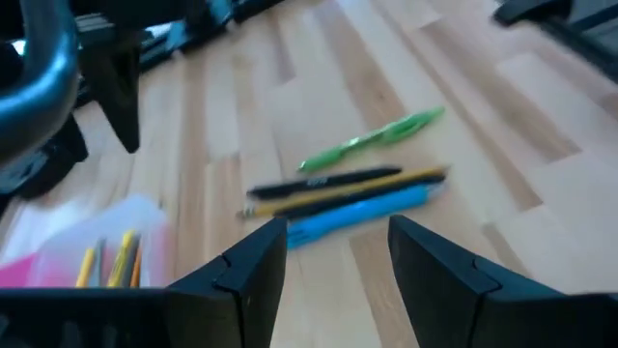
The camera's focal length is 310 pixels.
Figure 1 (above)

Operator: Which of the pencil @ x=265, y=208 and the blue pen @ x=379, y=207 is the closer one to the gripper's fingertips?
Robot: blue pen
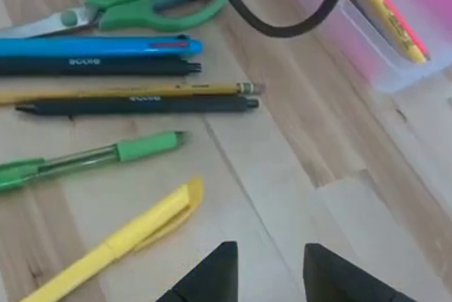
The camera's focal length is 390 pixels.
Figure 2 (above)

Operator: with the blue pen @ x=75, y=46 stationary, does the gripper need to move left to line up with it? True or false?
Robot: true
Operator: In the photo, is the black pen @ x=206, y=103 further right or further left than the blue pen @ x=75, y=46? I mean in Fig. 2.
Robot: right
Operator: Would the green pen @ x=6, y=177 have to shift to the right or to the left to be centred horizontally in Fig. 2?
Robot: right
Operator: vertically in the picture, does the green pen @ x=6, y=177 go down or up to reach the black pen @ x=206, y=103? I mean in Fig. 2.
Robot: up
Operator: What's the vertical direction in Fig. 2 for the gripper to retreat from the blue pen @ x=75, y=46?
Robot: down
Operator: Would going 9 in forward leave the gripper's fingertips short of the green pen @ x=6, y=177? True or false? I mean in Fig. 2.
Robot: false
